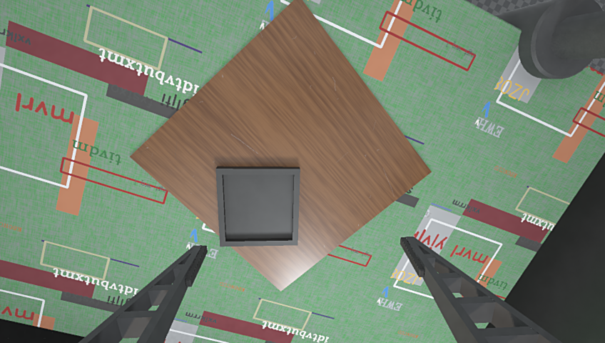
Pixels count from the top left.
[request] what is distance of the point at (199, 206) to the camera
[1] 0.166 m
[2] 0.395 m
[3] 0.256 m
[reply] [2] 0.395 m
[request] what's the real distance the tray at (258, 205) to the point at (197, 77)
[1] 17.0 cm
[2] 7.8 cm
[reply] [1] 17.0 cm
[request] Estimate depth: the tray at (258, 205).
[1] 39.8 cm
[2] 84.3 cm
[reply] [1] 39.8 cm
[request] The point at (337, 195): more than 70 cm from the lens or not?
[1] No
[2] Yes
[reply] [1] No
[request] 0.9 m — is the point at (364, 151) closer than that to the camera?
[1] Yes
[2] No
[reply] [1] Yes
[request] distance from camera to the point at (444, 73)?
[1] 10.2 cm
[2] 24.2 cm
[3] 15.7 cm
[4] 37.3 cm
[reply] [4] 37.3 cm
